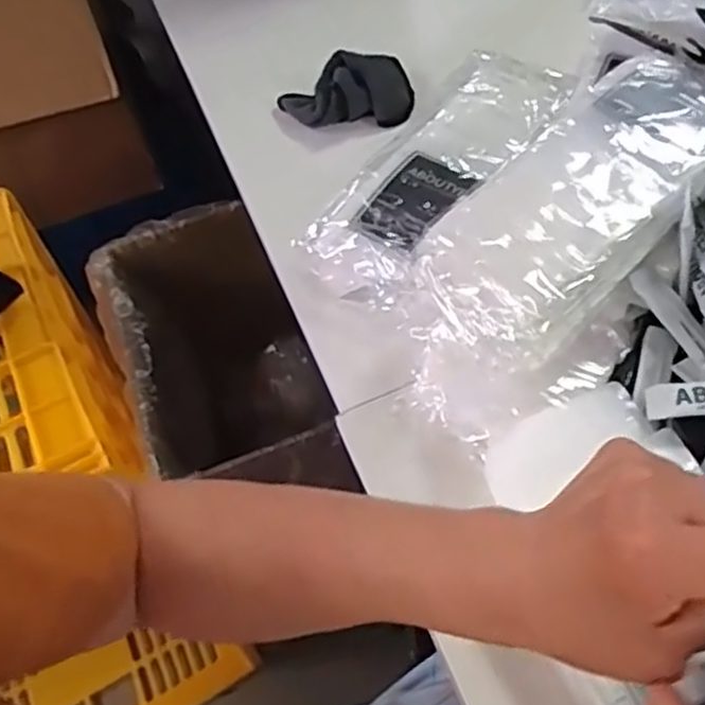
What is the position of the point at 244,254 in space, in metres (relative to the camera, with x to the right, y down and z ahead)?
(-0.133, -0.125, 0.946)

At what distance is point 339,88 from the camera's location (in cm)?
70.7

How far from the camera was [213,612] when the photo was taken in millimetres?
368

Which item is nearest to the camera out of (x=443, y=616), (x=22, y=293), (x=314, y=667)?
(x=443, y=616)

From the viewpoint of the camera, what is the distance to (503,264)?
48.8 cm

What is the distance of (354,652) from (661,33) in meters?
0.940

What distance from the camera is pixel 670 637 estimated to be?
0.258 m

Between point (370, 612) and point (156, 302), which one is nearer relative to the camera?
point (370, 612)

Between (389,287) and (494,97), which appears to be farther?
(494,97)

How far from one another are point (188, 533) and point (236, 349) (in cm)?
67.9

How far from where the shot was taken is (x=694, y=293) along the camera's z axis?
1.603 feet

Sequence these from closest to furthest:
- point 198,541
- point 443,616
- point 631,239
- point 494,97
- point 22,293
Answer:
1. point 443,616
2. point 198,541
3. point 631,239
4. point 494,97
5. point 22,293

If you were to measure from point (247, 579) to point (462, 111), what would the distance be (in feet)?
1.580

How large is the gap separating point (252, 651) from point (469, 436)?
779mm

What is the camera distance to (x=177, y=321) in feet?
3.199

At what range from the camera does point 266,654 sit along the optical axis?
1.181 m

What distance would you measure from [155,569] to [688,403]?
31.7 cm

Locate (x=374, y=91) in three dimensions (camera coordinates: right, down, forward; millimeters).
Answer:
(22, -264, 728)

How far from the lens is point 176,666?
118.2 cm

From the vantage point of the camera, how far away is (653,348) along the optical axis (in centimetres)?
50.0

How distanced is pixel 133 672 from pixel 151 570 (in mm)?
919

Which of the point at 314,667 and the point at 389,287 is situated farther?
the point at 314,667

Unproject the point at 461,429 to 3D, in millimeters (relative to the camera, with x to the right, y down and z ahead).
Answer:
(78, 53, 528)
